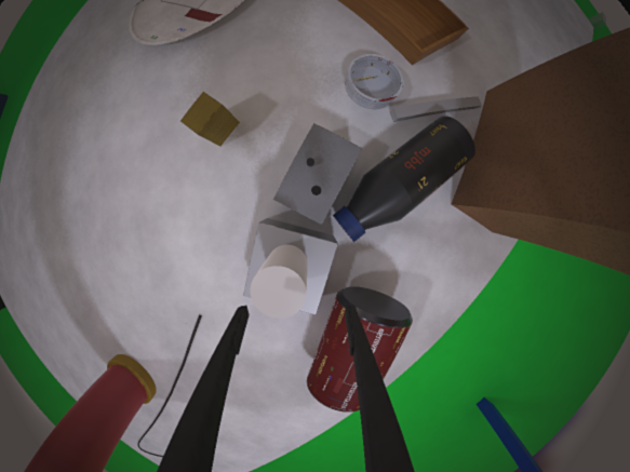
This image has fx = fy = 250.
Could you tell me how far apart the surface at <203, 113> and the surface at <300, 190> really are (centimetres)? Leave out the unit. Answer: 10.1
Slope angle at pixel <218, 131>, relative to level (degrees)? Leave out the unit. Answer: 90
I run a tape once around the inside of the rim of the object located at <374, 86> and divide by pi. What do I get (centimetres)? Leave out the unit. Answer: 4.8
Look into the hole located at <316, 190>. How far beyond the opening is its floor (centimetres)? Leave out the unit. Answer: 1.1
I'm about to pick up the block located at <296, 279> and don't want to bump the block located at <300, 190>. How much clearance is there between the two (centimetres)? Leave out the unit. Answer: 1.2
